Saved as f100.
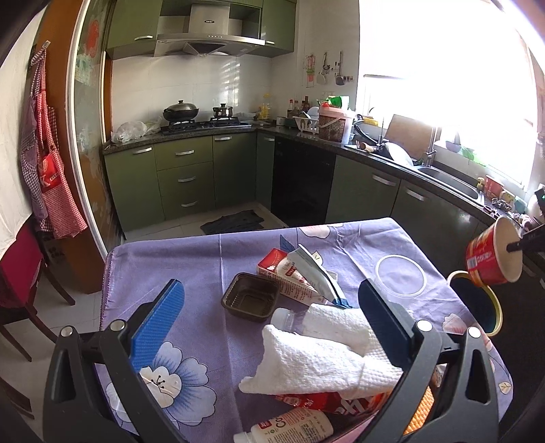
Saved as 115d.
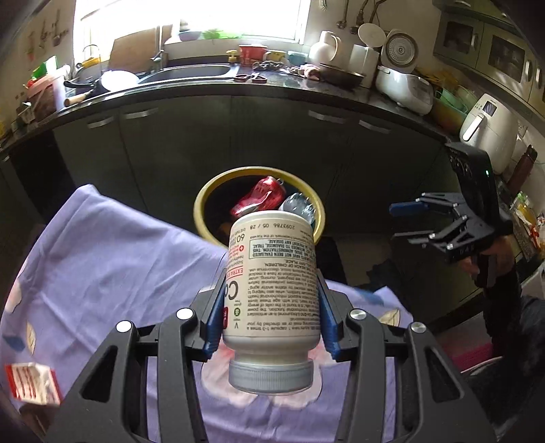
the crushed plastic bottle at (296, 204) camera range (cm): 36.5
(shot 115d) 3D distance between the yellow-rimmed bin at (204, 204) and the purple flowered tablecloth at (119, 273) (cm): 19.8
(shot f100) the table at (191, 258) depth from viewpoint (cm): 34.9
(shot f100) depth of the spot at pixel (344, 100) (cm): 105.8
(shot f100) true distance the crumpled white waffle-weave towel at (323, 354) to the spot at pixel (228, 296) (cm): 15.7
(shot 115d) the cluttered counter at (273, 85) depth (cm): 50.8
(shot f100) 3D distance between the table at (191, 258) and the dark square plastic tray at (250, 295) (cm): 12.9
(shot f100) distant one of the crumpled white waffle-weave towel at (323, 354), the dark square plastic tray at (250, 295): dark square plastic tray
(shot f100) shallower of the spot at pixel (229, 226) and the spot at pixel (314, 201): spot at pixel (314, 201)
